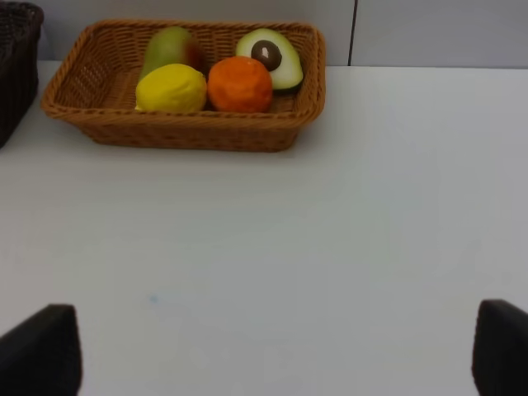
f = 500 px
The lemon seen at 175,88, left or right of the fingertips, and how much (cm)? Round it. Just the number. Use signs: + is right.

-10

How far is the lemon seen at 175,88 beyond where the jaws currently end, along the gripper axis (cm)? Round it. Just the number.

43

